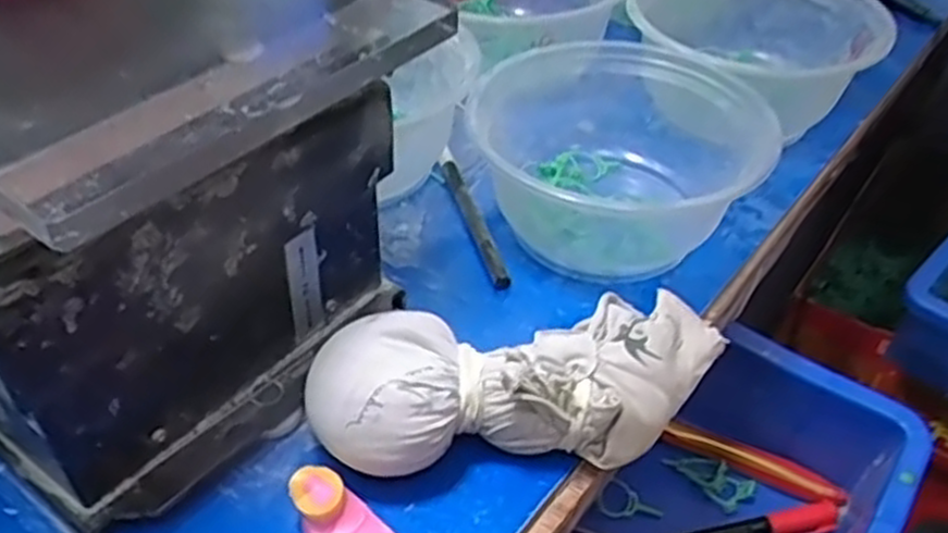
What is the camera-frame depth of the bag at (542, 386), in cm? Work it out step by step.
Edge pixels: (305, 381), (716, 359)
True size parallel to the image plane ≈ 15.3 cm
Size in the image = √((716 - 305)² + (381 - 359)²) = 412 px
Focal length ≈ 840 px
Distance = focal length × true size / size in the image = 840 × 15.3 / 412 = 31.2 cm
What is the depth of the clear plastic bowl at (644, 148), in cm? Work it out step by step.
Edge pixels: (468, 130), (781, 130)
True size parallel to the image plane ≈ 15.1 cm
Size in the image = 781 - 468 = 313 px
Distance = focal length × true size / size in the image = 840 × 15.1 / 313 = 40.5 cm
